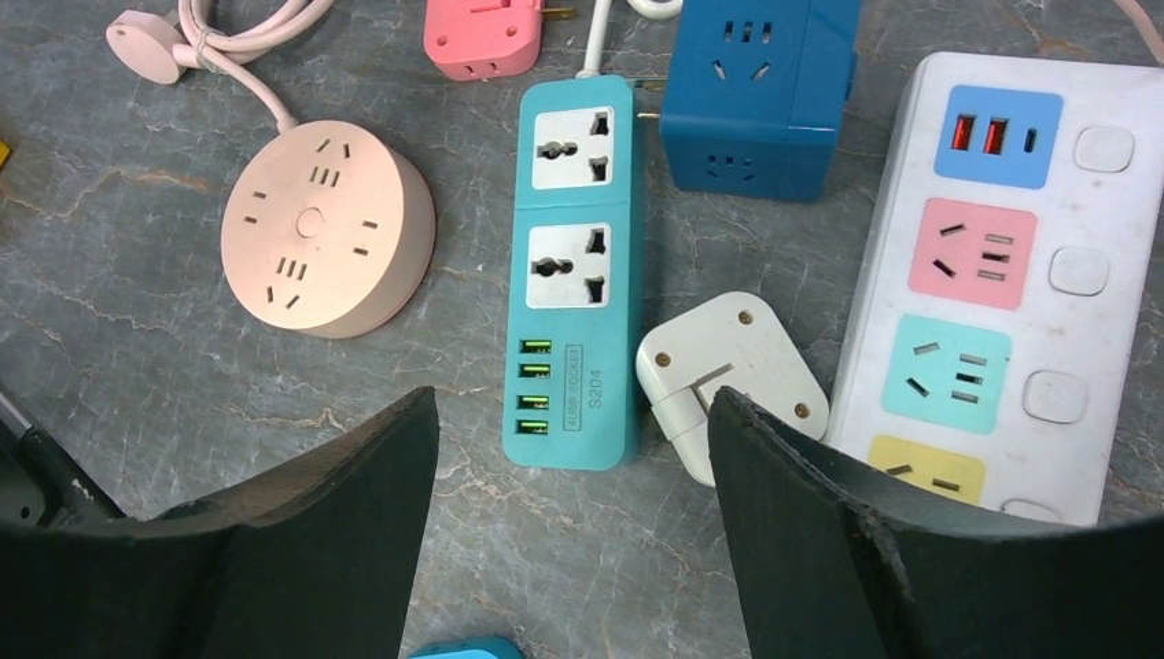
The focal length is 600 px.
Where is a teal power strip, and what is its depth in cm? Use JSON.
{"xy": [579, 205], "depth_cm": 23.6}
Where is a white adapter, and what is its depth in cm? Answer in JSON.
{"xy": [725, 346], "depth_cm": 22.2}
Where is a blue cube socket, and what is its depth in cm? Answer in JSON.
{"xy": [765, 58], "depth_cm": 19.5}
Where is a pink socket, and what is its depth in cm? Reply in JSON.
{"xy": [482, 33], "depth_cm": 27.7}
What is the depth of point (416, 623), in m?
0.259
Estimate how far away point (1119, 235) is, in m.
0.186
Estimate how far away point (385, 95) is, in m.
0.306
